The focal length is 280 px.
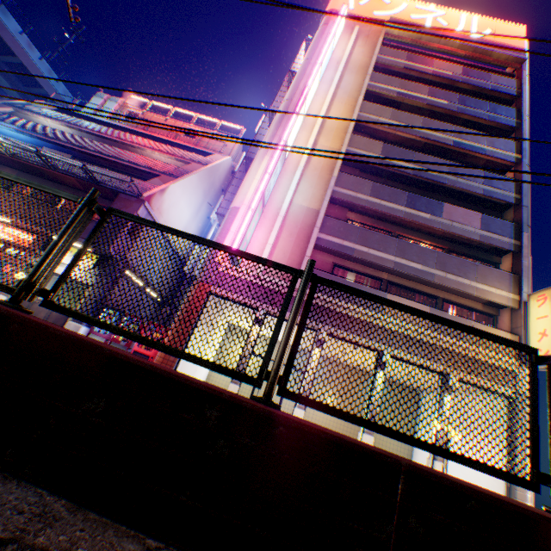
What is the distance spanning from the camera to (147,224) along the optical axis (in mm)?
2898

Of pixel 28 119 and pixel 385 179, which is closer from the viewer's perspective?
pixel 385 179

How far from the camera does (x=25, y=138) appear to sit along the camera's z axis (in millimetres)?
18531

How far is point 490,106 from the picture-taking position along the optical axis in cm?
1823

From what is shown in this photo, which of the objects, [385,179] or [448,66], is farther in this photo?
[448,66]

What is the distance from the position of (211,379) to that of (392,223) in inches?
596

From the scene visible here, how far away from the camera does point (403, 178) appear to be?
1691 centimetres

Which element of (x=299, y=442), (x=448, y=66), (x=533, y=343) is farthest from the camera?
(x=448, y=66)

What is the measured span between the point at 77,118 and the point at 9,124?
5.64m

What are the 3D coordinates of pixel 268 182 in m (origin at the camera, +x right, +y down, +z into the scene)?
(-0.35, -4.47, 13.30)

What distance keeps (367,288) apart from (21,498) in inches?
511

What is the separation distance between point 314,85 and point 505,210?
13.8 meters

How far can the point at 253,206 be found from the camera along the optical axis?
1266cm

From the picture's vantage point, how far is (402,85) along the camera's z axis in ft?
61.3

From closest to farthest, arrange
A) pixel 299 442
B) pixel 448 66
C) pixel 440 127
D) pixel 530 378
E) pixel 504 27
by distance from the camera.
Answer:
pixel 299 442 → pixel 530 378 → pixel 440 127 → pixel 448 66 → pixel 504 27

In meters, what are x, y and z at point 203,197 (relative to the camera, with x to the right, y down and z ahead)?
(-5.25, -5.69, 20.12)

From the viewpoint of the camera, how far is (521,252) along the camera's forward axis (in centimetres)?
1398

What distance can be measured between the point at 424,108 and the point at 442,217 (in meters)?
9.27

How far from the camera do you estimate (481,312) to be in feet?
47.4

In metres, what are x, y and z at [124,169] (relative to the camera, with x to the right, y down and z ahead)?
(-9.79, -6.89, 17.84)

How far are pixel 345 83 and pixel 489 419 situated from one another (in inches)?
833

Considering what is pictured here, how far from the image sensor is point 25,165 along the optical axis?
14836mm

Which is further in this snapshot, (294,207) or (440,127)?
(440,127)
